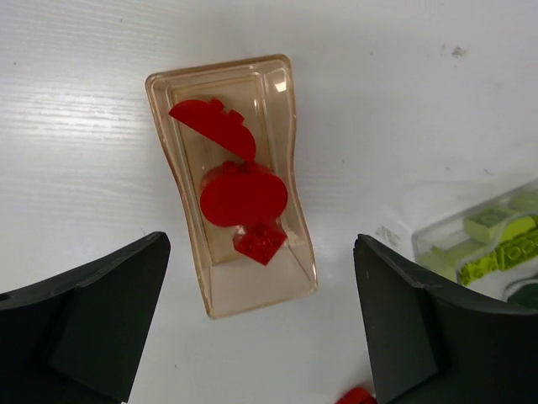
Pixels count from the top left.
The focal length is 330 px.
If the robot must leave behind whichever item appears nearer the top of the photo, which of the green brick @ <481, 226> or the red lego @ <221, 126> does it take?
Options: the red lego | the green brick
the green brick
With a horizontal ruler's zero at the left edge of the photo, which has the larger reading, the red lego @ <221, 126> or the green brick @ <481, 226>?
Options: the green brick | the red lego
the green brick
If I slice the image with a vertical cut through the gripper, which piece, left or right, would contain the green brick @ <481, 226>?
Options: right | left
right
